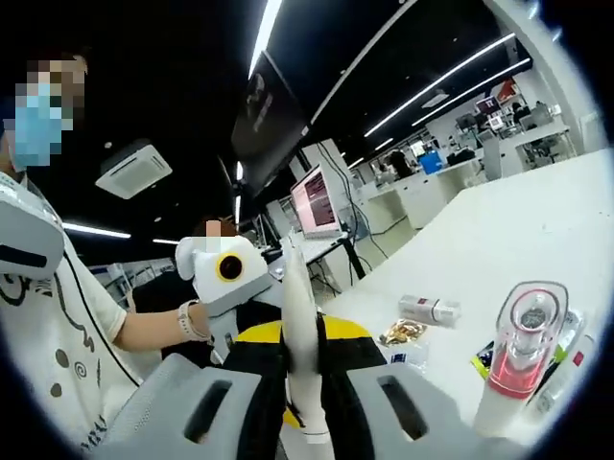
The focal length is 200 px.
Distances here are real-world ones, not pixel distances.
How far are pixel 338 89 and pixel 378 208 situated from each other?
2.23m

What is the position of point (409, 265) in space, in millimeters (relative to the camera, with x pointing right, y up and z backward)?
(280, -95, -484)

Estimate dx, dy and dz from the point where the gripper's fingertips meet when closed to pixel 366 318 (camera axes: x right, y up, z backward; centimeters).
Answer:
(11.7, -12.5, -24.3)

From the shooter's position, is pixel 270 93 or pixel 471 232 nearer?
pixel 471 232

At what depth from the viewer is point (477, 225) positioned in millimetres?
429

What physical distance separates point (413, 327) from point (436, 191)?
2460mm

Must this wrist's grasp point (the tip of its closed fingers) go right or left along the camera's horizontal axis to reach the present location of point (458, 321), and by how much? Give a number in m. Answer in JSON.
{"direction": "right", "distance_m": 0.221}

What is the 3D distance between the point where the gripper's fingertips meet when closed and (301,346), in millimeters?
47

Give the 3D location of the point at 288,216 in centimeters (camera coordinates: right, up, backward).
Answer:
(-38.1, 34.7, -495.7)

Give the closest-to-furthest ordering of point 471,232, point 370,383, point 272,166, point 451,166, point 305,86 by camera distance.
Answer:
1. point 370,383
2. point 471,232
3. point 272,166
4. point 451,166
5. point 305,86

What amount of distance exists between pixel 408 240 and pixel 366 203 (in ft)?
3.85

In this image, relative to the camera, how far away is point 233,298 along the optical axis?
176mm

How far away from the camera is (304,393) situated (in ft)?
0.26

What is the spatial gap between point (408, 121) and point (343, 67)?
318.8 centimetres

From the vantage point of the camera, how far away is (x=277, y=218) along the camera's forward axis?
4.93 m

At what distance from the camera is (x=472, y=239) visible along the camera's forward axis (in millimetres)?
391

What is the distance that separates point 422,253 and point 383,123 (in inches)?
205.79

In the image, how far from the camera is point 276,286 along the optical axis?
0.681 ft

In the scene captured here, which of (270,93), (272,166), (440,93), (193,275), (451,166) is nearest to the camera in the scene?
(193,275)

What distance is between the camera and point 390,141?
4745mm

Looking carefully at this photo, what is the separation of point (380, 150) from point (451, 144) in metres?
2.01

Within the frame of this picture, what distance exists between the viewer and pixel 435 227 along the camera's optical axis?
619 mm

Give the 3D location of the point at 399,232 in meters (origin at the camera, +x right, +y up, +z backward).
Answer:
(1.575, -0.035, -3.083)

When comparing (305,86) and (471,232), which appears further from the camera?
(305,86)

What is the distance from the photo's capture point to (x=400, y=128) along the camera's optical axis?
4.60 meters

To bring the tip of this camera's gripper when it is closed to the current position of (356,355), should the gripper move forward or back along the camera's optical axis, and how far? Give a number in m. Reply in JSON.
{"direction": "back", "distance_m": 0.056}

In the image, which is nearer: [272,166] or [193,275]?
[193,275]
